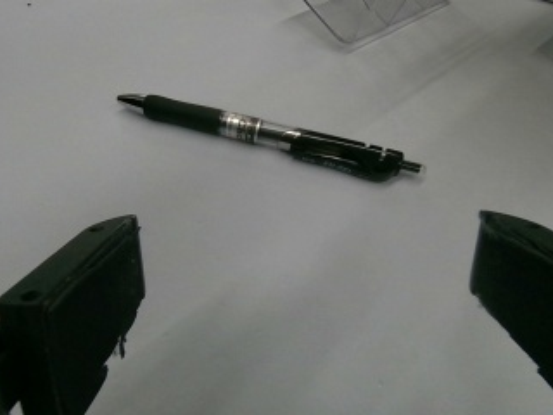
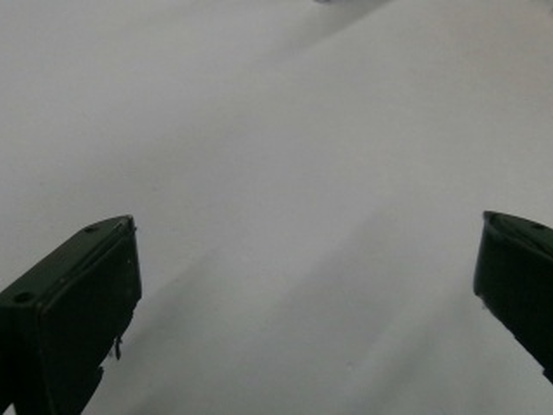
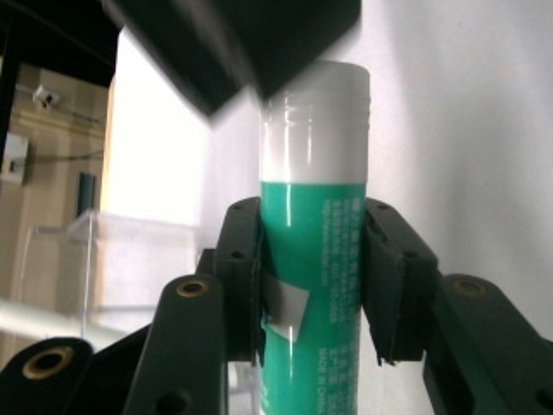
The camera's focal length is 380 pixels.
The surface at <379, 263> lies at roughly 3.0 inches from the camera.
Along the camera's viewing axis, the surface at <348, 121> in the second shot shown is 6.4 inches out.
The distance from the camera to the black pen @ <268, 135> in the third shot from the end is 6.9 inches.
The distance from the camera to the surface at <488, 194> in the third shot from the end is 6.8 inches.
